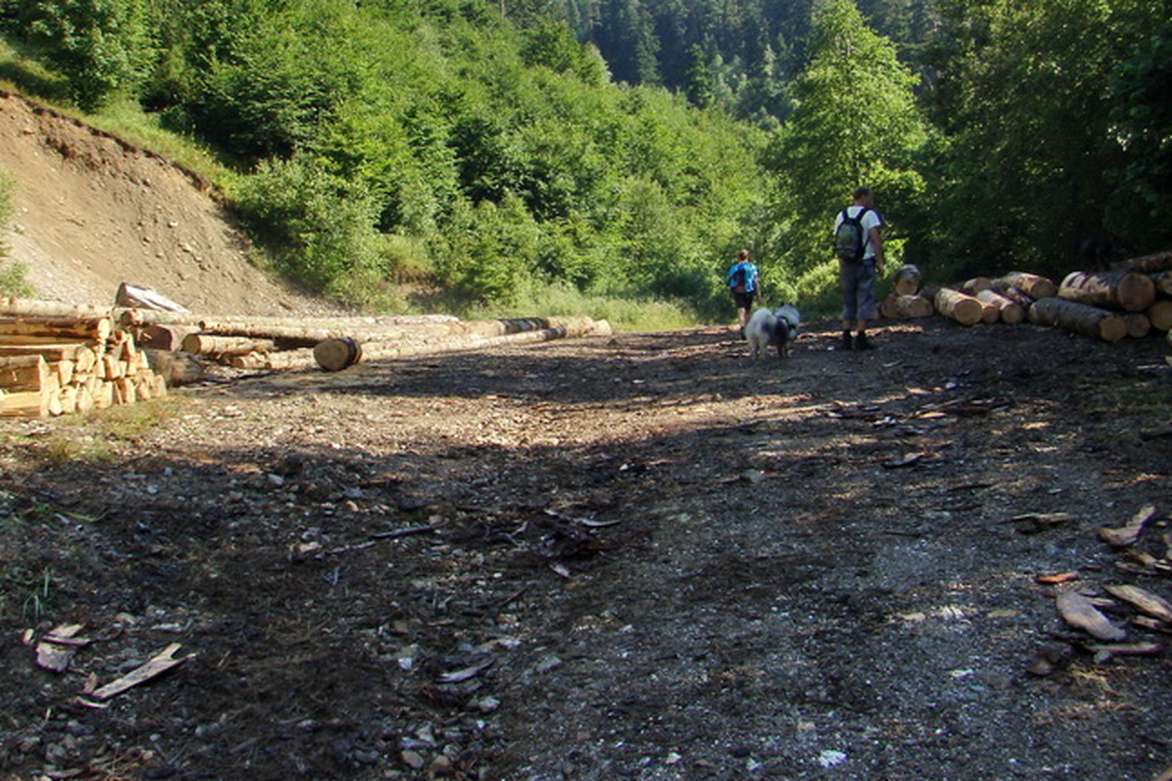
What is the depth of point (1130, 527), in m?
4.40
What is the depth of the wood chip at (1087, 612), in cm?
360.5
